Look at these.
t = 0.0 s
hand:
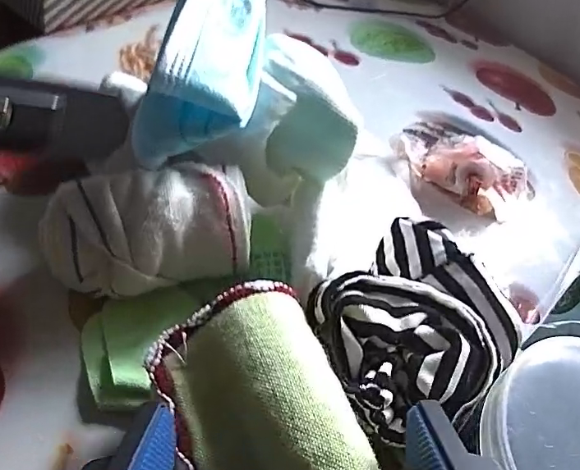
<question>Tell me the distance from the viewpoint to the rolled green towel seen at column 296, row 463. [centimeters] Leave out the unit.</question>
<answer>11.1</answer>
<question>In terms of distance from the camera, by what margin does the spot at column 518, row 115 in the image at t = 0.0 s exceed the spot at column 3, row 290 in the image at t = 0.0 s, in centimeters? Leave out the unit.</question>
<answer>19.9</answer>
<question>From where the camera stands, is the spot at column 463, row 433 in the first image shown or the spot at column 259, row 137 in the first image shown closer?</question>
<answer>spot at column 463, row 433 in the first image shown</answer>
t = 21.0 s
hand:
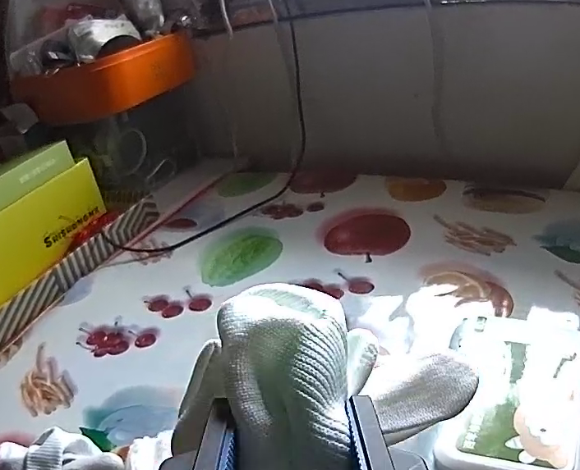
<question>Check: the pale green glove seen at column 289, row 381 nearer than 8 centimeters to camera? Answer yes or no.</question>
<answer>no</answer>
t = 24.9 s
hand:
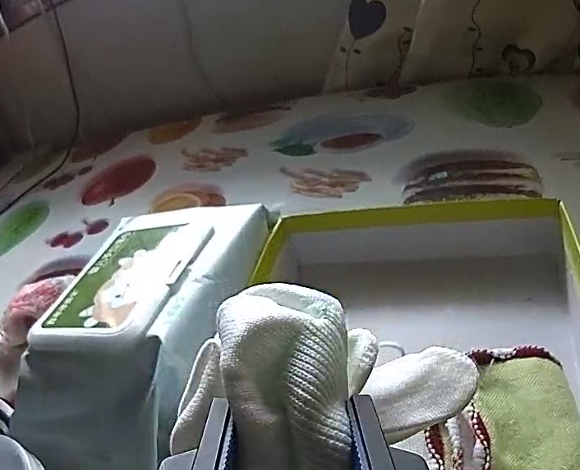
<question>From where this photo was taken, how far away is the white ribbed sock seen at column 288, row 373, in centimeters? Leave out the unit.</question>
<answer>11.0</answer>
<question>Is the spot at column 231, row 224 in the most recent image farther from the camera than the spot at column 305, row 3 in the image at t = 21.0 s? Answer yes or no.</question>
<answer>no</answer>
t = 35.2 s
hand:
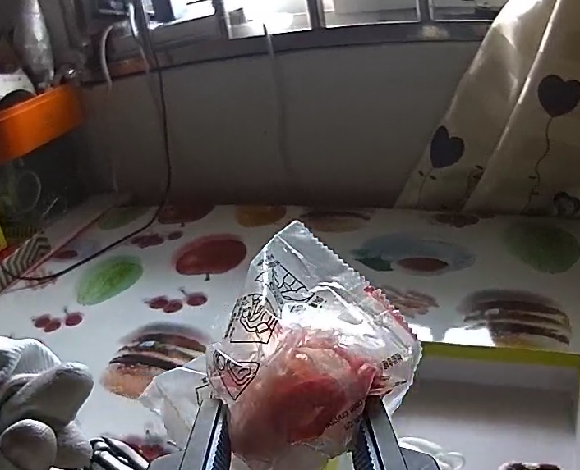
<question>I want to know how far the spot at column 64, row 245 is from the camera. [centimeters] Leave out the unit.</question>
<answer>67.9</answer>
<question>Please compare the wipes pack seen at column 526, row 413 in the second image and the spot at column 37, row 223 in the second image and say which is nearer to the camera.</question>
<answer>wipes pack seen at column 526, row 413 in the second image</answer>
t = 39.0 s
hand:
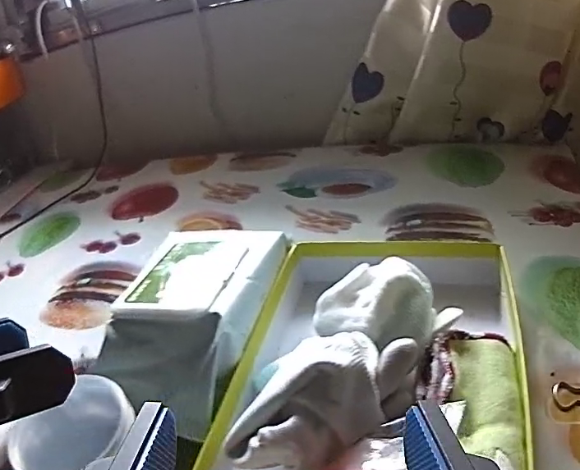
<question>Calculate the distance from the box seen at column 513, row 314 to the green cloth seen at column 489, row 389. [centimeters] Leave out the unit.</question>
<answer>6.4</answer>
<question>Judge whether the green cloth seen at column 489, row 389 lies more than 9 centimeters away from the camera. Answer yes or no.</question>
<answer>yes</answer>
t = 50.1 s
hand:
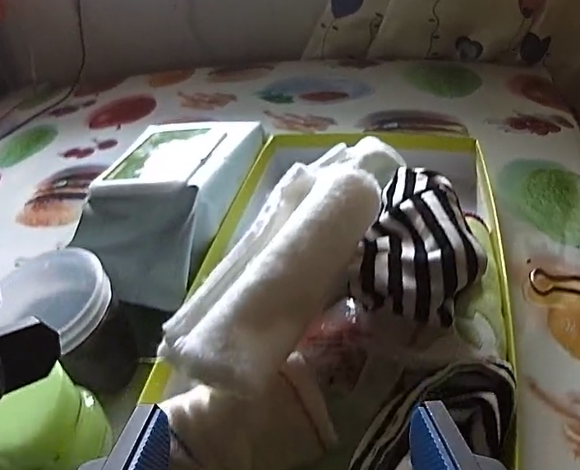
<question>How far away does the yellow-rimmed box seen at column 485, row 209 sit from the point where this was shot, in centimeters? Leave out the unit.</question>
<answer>29.0</answer>
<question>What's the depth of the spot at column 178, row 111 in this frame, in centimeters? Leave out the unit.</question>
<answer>54.1</answer>
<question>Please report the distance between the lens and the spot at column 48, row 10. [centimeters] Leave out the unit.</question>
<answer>69.6</answer>
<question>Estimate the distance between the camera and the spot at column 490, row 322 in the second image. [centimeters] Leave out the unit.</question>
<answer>26.1</answer>
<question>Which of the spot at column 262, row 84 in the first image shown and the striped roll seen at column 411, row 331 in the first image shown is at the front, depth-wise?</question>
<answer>striped roll seen at column 411, row 331 in the first image shown</answer>
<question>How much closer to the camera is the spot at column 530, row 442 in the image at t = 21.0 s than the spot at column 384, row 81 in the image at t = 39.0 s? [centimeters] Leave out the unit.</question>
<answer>40.3</answer>
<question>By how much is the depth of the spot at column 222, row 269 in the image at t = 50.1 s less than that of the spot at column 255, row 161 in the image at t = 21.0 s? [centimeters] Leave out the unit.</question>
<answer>54.8</answer>
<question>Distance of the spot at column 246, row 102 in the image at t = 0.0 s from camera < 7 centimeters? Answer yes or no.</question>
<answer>no</answer>
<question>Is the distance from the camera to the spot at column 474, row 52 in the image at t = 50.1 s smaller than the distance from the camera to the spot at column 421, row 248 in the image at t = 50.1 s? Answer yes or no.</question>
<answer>no</answer>
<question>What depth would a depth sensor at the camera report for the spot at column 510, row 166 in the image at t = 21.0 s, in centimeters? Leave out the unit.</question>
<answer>56.0</answer>
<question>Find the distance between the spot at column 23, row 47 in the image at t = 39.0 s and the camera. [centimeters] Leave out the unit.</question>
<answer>71.9</answer>
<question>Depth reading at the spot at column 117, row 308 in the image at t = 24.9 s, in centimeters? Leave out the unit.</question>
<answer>19.5</answer>
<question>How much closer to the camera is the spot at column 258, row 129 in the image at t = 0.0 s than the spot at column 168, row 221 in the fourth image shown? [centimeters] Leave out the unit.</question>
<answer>50.5</answer>
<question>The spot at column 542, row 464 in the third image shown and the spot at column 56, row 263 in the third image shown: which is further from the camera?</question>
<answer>spot at column 56, row 263 in the third image shown</answer>
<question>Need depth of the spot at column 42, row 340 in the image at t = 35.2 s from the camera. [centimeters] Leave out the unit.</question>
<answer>47.6</answer>
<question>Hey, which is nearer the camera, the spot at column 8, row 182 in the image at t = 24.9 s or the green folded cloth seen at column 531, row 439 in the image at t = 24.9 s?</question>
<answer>green folded cloth seen at column 531, row 439 in the image at t = 24.9 s</answer>
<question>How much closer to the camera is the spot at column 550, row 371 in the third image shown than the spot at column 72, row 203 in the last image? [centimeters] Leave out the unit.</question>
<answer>25.9</answer>
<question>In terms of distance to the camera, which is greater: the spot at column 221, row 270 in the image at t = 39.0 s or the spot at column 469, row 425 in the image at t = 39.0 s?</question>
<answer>spot at column 221, row 270 in the image at t = 39.0 s</answer>
